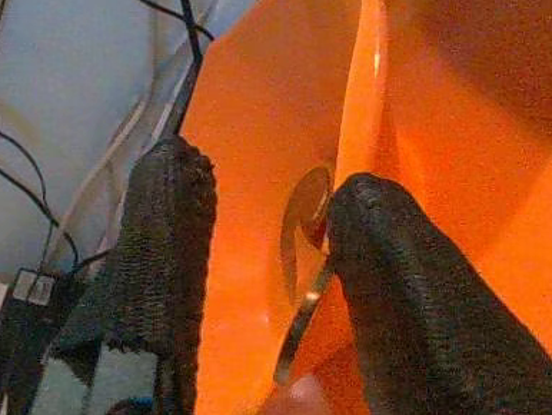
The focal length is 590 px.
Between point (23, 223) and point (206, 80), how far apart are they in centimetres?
37.5

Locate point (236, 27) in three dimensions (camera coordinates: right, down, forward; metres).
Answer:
(-0.019, -0.085, 0.268)

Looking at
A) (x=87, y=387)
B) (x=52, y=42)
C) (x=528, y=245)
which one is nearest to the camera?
(x=87, y=387)

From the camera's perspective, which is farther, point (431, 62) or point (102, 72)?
point (102, 72)

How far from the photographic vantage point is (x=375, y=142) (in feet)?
0.393

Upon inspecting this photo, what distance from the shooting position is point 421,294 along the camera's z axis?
0.072 m

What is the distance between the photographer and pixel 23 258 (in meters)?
0.604

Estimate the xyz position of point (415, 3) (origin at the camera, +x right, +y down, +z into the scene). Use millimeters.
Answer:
(55, -81, 229)

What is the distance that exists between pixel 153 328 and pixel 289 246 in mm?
206

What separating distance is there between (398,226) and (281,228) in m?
0.193

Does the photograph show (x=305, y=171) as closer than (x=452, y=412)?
No

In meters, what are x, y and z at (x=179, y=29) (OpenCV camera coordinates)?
(-0.083, -0.152, 0.480)

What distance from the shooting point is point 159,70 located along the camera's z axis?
499mm

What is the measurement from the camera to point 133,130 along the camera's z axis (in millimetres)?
529

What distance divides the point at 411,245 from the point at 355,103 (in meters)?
0.051

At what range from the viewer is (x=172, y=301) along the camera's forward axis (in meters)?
0.067

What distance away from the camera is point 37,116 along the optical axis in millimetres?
509

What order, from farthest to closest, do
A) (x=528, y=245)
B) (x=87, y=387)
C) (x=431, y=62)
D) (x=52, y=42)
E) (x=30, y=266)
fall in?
(x=30, y=266)
(x=52, y=42)
(x=431, y=62)
(x=528, y=245)
(x=87, y=387)

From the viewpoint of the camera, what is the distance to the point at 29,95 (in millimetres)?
495

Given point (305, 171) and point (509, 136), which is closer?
point (509, 136)

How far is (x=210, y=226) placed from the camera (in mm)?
97

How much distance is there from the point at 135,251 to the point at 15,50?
0.469 metres

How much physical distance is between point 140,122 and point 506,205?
0.415 meters
